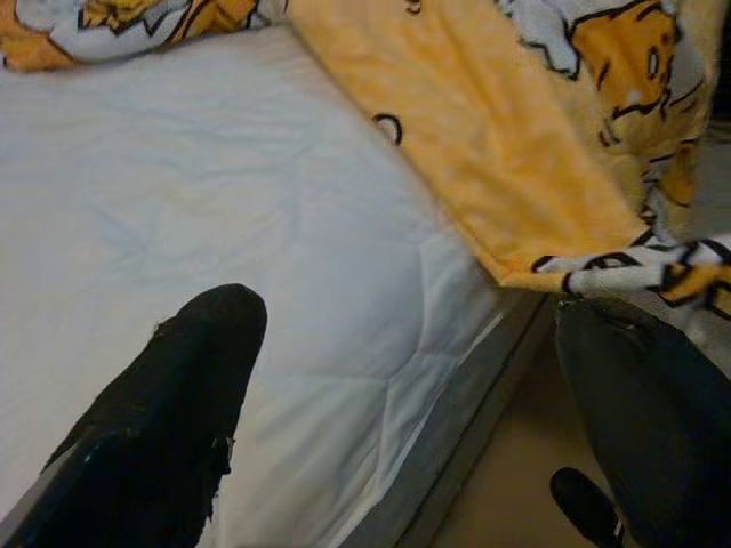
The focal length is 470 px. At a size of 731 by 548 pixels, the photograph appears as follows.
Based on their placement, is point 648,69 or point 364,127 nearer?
point 364,127

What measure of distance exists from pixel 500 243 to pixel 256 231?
0.185 metres

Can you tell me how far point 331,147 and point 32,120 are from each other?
351 mm

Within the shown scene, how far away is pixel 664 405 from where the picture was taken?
0.221 ft

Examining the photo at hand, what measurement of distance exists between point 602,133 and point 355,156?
236 mm

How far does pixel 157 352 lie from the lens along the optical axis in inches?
2.80

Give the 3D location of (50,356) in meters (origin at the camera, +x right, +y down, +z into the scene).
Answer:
(-0.215, 0.053, 0.312)

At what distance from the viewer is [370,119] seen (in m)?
0.399

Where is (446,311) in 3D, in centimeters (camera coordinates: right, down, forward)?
(5.4, 2.4, 33.8)

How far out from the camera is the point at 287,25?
519 mm

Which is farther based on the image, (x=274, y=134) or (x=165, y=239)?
(x=274, y=134)

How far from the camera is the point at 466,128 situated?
0.372 meters

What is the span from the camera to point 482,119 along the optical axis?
37.7 cm

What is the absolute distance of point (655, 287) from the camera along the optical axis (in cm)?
28.7

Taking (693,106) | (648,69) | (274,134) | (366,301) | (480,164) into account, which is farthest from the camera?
(693,106)

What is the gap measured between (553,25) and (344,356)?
37.0cm

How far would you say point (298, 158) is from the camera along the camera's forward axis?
1.281 feet

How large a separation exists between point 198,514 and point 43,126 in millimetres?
556

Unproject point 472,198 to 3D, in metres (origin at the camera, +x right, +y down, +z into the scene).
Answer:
(0.077, -0.060, 0.353)

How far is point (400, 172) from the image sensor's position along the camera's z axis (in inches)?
14.33

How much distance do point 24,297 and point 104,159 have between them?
154 mm

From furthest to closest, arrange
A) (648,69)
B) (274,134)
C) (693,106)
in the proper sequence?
1. (693,106)
2. (648,69)
3. (274,134)
